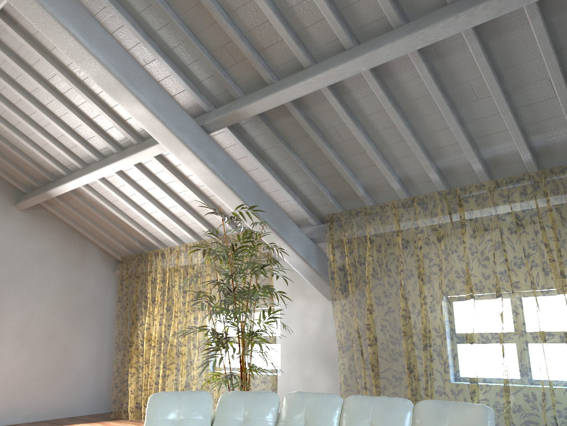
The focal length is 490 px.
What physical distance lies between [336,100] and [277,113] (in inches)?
27.5

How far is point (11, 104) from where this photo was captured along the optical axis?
19.8 feet

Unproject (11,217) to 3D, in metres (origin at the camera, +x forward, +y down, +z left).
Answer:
(7.70, 0.07, 4.26)

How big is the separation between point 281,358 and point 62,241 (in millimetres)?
4216

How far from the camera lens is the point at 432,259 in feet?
36.3

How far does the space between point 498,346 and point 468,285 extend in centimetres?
504

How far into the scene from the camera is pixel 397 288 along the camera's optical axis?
11.5 m

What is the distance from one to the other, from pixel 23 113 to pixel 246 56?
3.40 metres

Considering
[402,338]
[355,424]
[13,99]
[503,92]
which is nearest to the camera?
[355,424]

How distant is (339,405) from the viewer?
315cm

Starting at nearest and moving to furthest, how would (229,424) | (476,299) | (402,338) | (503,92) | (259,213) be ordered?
(229,424), (503,92), (259,213), (476,299), (402,338)

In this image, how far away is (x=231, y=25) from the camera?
415 cm

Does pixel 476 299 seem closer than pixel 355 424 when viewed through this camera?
No

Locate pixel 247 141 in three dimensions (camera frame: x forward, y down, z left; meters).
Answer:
(5.35, -0.77, 0.39)

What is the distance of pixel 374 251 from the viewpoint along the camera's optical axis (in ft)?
38.2

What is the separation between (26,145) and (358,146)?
14.7 feet

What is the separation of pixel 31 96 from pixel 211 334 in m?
3.51

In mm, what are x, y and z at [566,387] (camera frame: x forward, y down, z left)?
(8692, 3082, -5003)

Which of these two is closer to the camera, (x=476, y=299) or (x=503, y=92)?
(x=503, y=92)

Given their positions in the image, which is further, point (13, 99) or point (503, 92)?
point (13, 99)

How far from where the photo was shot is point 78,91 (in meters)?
5.37

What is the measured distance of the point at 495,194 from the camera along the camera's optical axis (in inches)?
399

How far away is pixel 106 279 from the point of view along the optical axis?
8.74m
